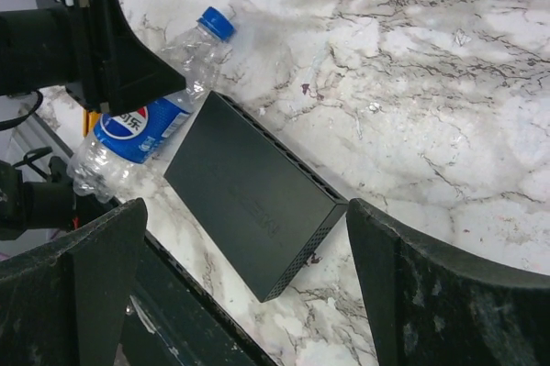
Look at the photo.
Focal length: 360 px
Q: Between the claim that the bottle seen at 122,141 is further left than the blue cap seen at 214,20 and the claim that the blue cap seen at 214,20 is further left than the bottle seen at 122,141, which is mistaken, the first claim or the second claim?
A: the second claim
Q: If you subtract the horizontal image position of the bottle seen at 122,141 from that of the blue cap seen at 214,20, measured from the left edge, is the result positive?
A: yes
